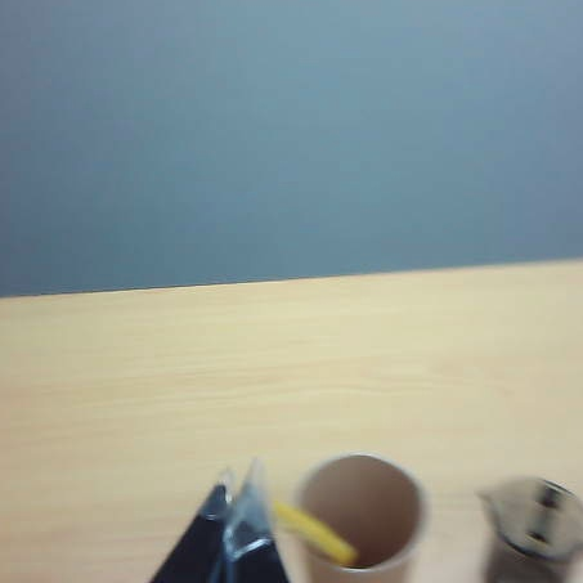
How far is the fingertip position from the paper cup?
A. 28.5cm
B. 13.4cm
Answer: A
